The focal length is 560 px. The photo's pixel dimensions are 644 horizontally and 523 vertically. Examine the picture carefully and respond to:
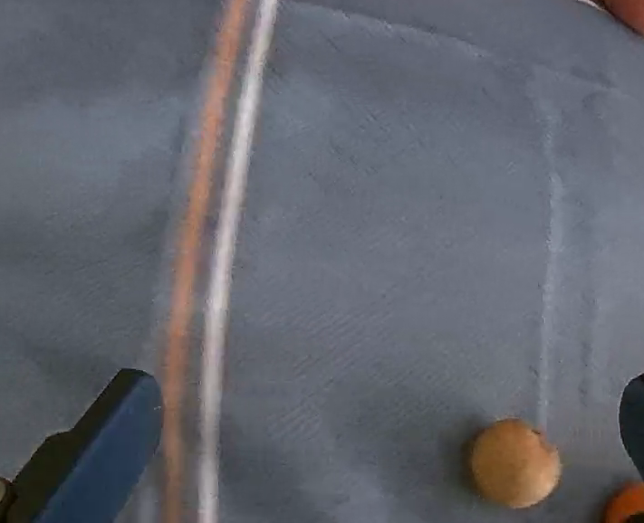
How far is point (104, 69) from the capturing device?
0.512 ft

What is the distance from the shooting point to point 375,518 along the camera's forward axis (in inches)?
5.74

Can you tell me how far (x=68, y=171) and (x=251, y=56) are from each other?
0.067 m

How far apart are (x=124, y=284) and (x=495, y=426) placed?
0.110 metres

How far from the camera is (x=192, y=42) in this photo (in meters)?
0.164

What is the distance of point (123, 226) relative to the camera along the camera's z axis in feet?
0.489

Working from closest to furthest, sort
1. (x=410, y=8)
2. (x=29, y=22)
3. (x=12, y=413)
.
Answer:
(x=12, y=413) < (x=29, y=22) < (x=410, y=8)

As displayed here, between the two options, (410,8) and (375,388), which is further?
(410,8)

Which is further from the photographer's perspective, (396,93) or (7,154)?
(396,93)

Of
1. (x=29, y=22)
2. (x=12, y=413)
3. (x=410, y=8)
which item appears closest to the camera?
(x=12, y=413)

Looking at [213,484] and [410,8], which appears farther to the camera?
[410,8]

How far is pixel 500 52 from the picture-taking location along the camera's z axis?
0.188 metres

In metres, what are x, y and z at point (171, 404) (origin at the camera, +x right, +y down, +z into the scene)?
(-0.040, 0.038, 0.142)

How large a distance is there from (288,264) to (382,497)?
7.1cm

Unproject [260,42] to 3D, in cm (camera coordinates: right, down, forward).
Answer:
(-2.1, -6.9, 16.8)

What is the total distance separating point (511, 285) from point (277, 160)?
8.2cm

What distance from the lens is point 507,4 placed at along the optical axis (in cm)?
19.5

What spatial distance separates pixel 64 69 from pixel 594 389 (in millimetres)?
200

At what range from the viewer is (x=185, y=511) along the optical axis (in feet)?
0.447

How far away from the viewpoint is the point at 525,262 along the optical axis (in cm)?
17.1

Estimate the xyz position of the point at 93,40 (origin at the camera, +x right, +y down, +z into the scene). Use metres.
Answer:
(-0.074, -0.068, 0.157)

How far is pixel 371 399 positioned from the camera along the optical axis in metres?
0.153

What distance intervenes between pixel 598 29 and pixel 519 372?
153 millimetres
